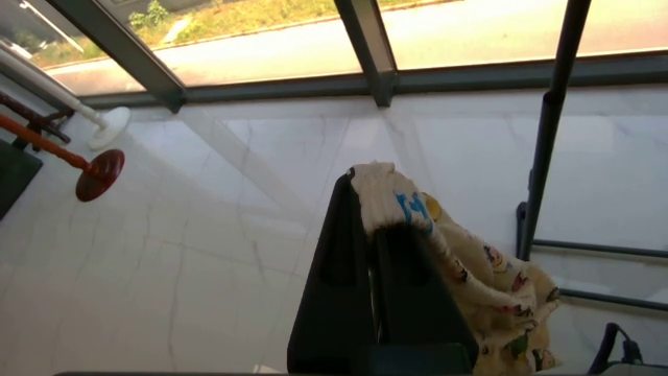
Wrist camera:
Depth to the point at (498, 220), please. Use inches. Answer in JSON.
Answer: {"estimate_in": 25.9}
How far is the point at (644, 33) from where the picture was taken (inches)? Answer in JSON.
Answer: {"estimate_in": 26.0}
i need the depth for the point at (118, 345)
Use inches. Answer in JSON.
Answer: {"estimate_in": 34.2}
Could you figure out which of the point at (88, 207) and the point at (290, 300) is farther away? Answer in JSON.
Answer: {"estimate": "point at (88, 207)"}
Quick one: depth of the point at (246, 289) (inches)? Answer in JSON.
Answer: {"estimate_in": 31.2}
